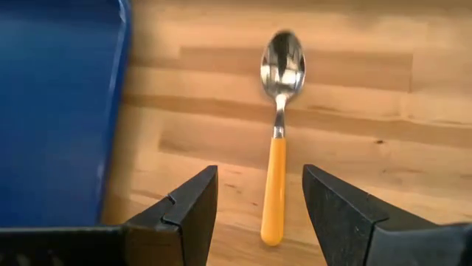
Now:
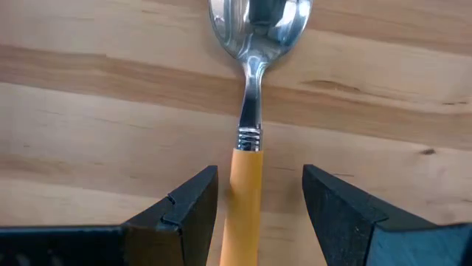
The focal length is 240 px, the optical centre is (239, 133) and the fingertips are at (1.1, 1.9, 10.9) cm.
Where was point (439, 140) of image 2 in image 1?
[385, 135]
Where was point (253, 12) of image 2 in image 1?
[279, 76]
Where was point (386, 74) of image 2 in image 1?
[350, 101]
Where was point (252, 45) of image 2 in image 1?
[279, 90]
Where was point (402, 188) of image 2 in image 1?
[366, 163]
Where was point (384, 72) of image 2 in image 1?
[349, 101]
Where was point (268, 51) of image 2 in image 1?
[287, 93]
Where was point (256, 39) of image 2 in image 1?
[281, 87]
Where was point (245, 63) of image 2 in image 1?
[276, 99]
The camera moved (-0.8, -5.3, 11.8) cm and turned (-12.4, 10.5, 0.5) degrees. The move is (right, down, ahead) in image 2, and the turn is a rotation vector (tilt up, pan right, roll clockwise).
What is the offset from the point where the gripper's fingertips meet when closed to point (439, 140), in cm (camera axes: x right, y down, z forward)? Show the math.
Match in image 1: (385, 135)
Lens distortion: small
Corrected for the turn = (385, 135) rotated by (12.4, -10.5, -0.5) degrees = (332, 83)
Shift in x = 332 - 439 = -107 px
Pixels from centre = 332 - 239 = 93 px
Depth = (focal length * move right - pixels from centre * move ahead) / shift = (240 * (-0.8) - 93 * 11.8) / (-107) = (-192 - 1097.4) / (-107) = -1289.4 / (-107) = 12.1 cm
Right of the camera = (x - centre x) * depth / focal length = (439 - 239) * 12.1 / 240 = 10.1 cm
Down from the camera = (y - centre y) * depth / focal length = (140 - 133) * 12.1 / 240 = 0.4 cm
Offset = (right, down, depth) - fingertips = (10.1, 0.4, 12.1) - (1.1, 1.9, 10.9) = (9.0, -1.5, 1.2) cm
Is that point where the fingertips would close? no
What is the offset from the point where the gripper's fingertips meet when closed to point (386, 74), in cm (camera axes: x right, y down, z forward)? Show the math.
Match in image 1: (350, 101)
Lens distortion: small
Corrected for the turn = (350, 101) rotated by (12.4, -10.5, -0.5) degrees = (304, 49)
Shift in x = 304 - 386 = -82 px
Pixels from centre = 304 - 239 = 65 px
Depth = (focal length * move right - pixels from centre * move ahead) / shift = (240 * (-0.8) - 65 * 11.8) / (-82) = (-192 - 767) / (-82) = -959 / (-82) = 11.7 cm
Right of the camera = (x - centre x) * depth / focal length = (386 - 239) * 11.7 / 240 = 7.2 cm
Down from the camera = (y - centre y) * depth / focal length = (74 - 133) * 11.7 / 240 = -2.9 cm
Offset = (right, down, depth) - fingertips = (7.2, -2.9, 11.7) - (1.1, 1.9, 10.9) = (6.1, -4.8, 0.8) cm
Is that point where the fingertips would close? no
